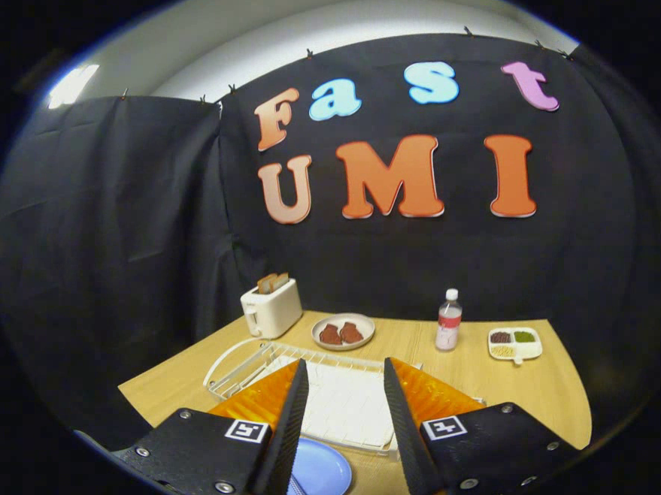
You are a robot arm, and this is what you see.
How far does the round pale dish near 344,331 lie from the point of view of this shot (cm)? Estimated at 68.7 centimeters.
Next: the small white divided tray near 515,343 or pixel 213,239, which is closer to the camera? The small white divided tray near 515,343 is nearer the lens.
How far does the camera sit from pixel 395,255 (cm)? Close to 79.9 centimeters.
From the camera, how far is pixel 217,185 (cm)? 113.6 centimeters.
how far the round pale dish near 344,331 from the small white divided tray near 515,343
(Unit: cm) It's about 49.2 centimeters.
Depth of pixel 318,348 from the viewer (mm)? I'd say 633 millimeters.
